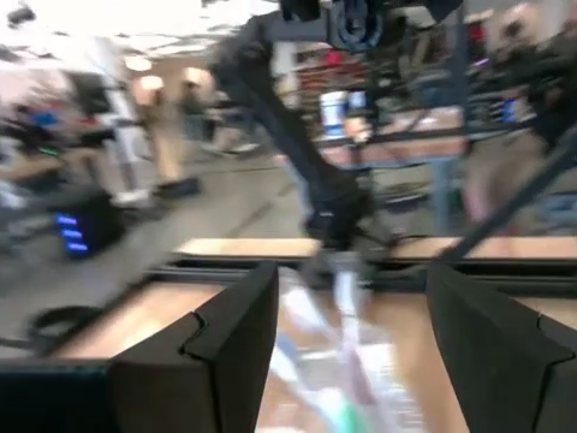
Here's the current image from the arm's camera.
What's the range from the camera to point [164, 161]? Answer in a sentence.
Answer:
It's about 4.63 metres away.
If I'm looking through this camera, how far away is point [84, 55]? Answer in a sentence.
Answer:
Point [84, 55] sits about 3.91 metres away.
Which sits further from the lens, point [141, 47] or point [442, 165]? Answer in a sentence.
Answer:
Point [141, 47], it's more distant.
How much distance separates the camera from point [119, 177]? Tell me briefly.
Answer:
Somewhere near 4.15 metres.
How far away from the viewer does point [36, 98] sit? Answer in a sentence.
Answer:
It's 3.81 metres away.
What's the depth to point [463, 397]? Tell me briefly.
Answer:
Approximately 0.08 metres.
